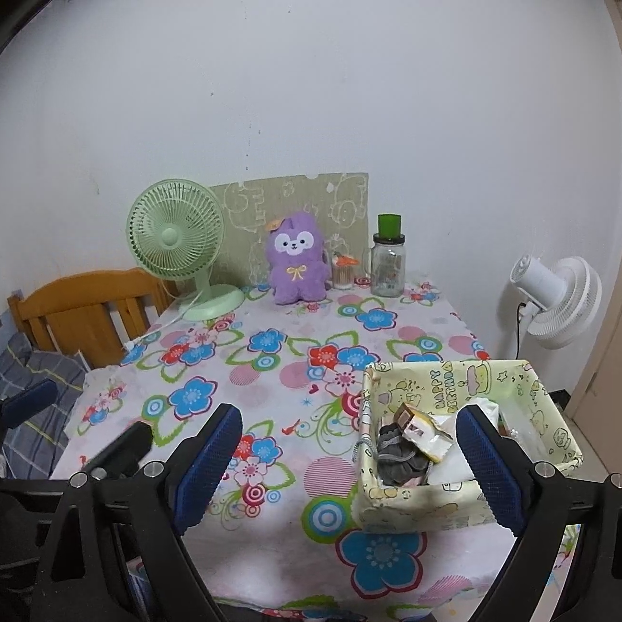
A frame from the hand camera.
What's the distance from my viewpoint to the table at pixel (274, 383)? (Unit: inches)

17.4 in.

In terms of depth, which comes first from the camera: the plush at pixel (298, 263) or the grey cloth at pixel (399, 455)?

The grey cloth.

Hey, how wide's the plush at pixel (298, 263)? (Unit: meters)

Roughly 0.131 m.

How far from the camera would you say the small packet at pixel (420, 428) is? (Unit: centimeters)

About 24.3 cm.

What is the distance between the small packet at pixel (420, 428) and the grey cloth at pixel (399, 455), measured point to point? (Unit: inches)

Estimated: 1.8 in.

